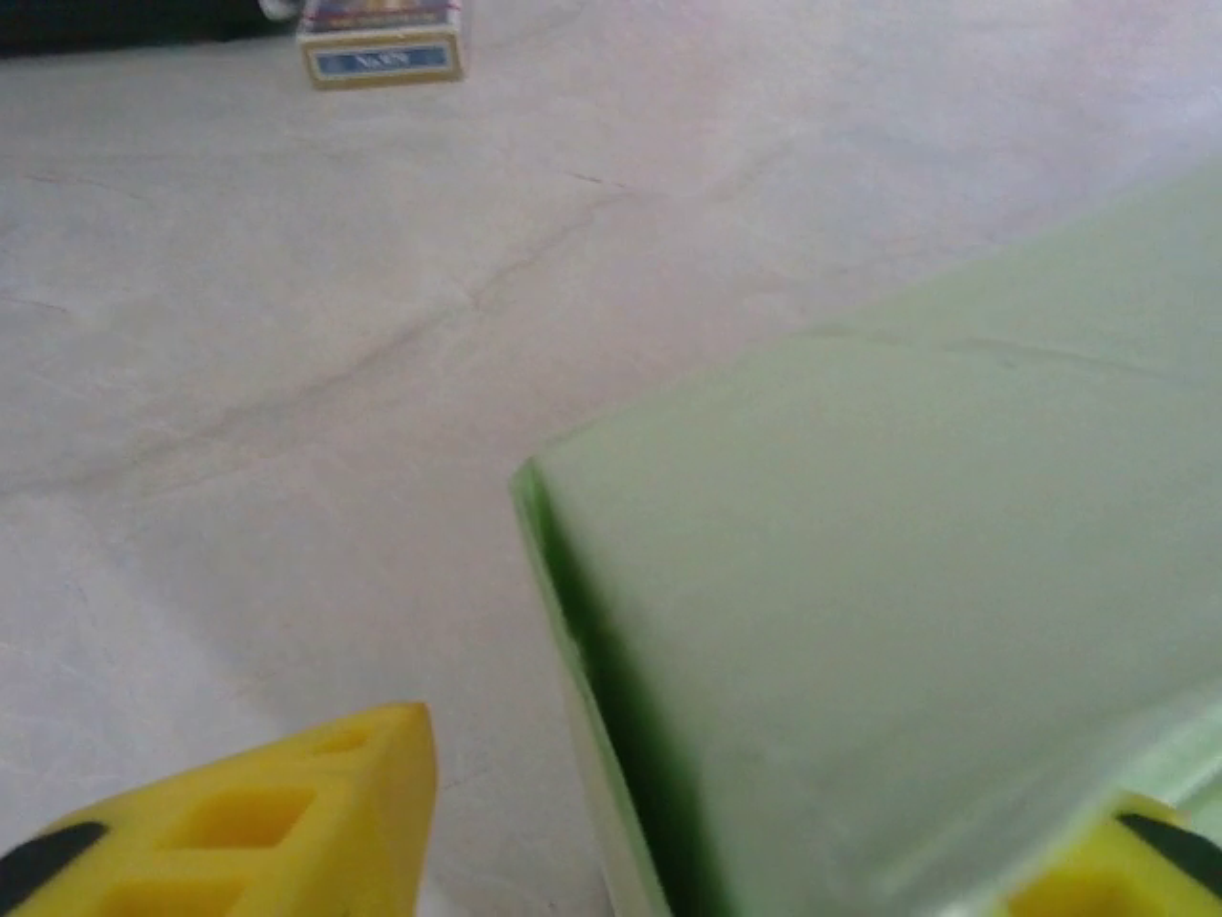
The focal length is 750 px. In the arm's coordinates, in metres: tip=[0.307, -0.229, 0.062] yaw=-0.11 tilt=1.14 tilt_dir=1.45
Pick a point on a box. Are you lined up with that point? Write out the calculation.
Box: at (358, 42)
Spot straight below the gripper: (604, 834)
Offset right in the image ≈ -0.089 m
Offset up in the image ≈ 0.266 m
Image right, in the arm's axes = (cos(yaw), sin(yaw)) = (cos(-0.11), sin(-0.11)) = (0.994, -0.110)
Image up, in the arm's axes = (-sin(yaw), cos(yaw)) = (0.110, 0.994)
Move = offset right × image right + offset up × image up = -0.089 × (0.994, -0.110) + 0.266 × (0.110, 0.994) = (-0.059, 0.274) m
Goal = tip + move = (0.307, -0.229) + (-0.059, 0.274) = (0.248, 0.045) m
Distance to move = √((-0.059)² + 0.274²) = 0.280 m
Lined up (within 0.02 m)? 0.280 ≥ 0.02, so no
